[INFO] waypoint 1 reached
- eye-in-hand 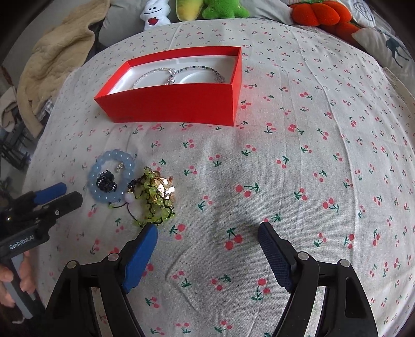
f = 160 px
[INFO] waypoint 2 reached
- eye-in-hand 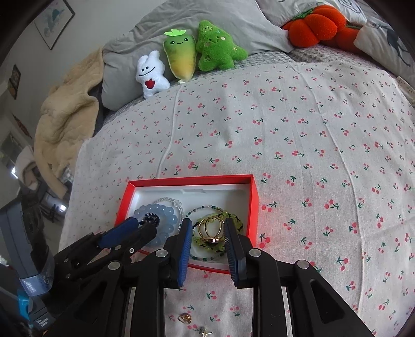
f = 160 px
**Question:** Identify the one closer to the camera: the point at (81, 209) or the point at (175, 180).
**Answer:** point at (175, 180)

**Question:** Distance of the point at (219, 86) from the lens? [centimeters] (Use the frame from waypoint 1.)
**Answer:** 11.7

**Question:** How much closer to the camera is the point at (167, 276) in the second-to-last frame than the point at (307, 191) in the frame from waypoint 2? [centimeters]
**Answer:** 6.0

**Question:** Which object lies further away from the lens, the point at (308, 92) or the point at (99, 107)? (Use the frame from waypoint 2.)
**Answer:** point at (99, 107)

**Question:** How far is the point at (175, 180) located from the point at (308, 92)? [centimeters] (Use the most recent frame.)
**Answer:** 28.8

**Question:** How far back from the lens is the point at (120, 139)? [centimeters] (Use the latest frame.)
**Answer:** 39.9

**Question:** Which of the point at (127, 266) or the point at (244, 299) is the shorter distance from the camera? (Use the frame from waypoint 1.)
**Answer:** point at (127, 266)

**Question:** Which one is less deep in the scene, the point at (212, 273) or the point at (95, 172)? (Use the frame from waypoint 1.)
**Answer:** point at (212, 273)

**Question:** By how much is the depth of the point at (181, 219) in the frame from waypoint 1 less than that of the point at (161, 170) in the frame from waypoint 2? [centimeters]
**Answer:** 14.8

